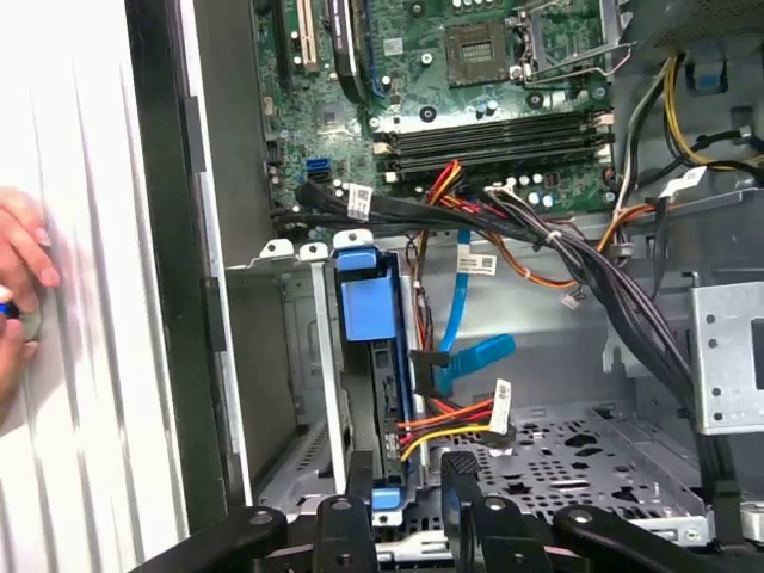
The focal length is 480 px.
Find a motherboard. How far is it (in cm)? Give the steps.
Pixel: (383, 90)
Edges: (262, 106), (610, 106)
Size in the image = 610 - 262 = 348 px
Real size ≈ 24.5 cm
Distance from the camera = focal length × real size / size in the image = 480 × 24.5 / 348 = 33.8 cm
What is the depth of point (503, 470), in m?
0.274
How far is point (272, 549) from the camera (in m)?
0.102
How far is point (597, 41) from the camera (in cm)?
32.0
